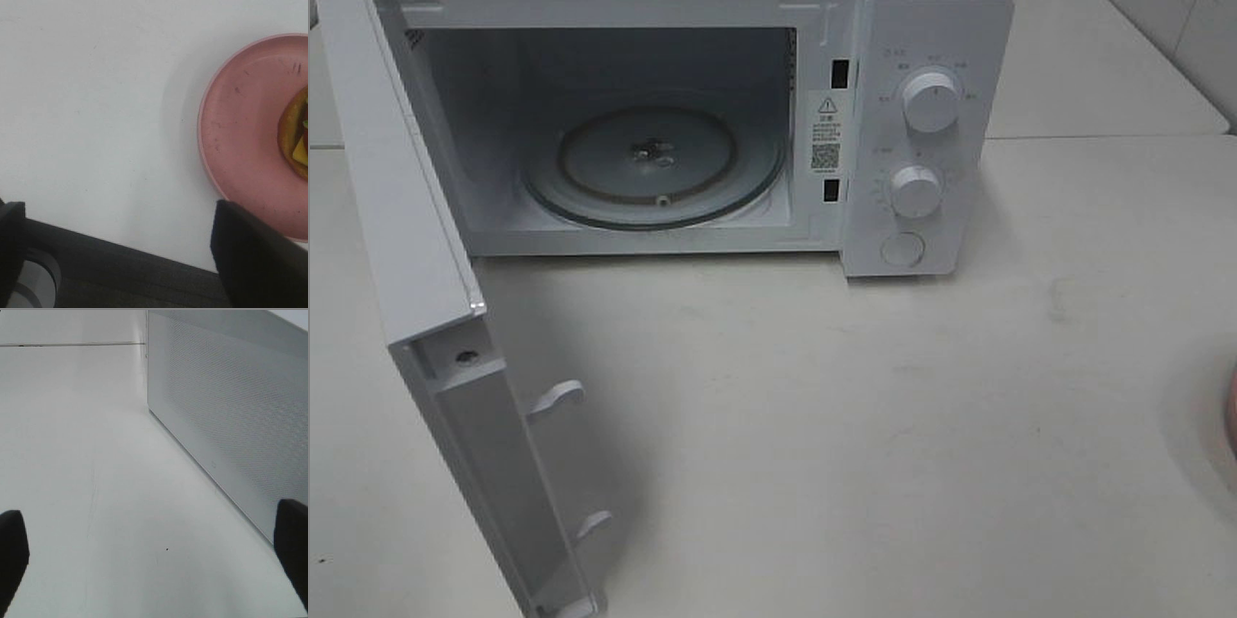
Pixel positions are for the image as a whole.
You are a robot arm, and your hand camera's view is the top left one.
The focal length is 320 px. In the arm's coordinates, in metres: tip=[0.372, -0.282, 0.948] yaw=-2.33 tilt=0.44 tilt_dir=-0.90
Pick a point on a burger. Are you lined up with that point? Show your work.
Burger: pixel (306, 132)
Going straight down, the gripper lands at: (100, 185)
Error right in the image ≈ 0.180 m
Error up in the image ≈ 0.053 m
Image right, in the arm's axes = (cos(yaw), sin(yaw)) = (cos(-2.33), sin(-2.33)) = (-0.688, -0.725)
Image up, in the arm's axes = (-sin(yaw), cos(yaw)) = (0.725, -0.688)
Move = error right × image right + error up × image up = 0.180 × (-0.688, -0.725) + 0.053 × (0.725, -0.688) = (-0.085, -0.167) m
New position = tip + move = (0.372, -0.282) + (-0.085, -0.167) = (0.287, -0.449) m
Distance to move = √((-0.085)² + (-0.167)²) = 0.187 m
Lined up (within 0.02 m)? 0.187 ≥ 0.02, so no
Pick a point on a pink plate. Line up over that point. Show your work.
Pink plate: pixel (241, 128)
Going straight down, the gripper lands at: (100, 185)
Error right in the image ≈ 0.146 m
Error up in the image ≈ 0.060 m
Image right, in the arm's axes = (cos(yaw), sin(yaw)) = (cos(-2.33), sin(-2.33)) = (-0.688, -0.725)
Image up, in the arm's axes = (-sin(yaw), cos(yaw)) = (0.725, -0.688)
Move = error right × image right + error up × image up = 0.146 × (-0.688, -0.725) + 0.060 × (0.725, -0.688) = (-0.057, -0.147) m
New position = tip + move = (0.372, -0.282) + (-0.057, -0.147) = (0.315, -0.429) m
Distance to move = √((-0.057)² + (-0.147)²) = 0.158 m
Lined up to begin with (within 0.02 m)? 0.158 ≥ 0.02, so no
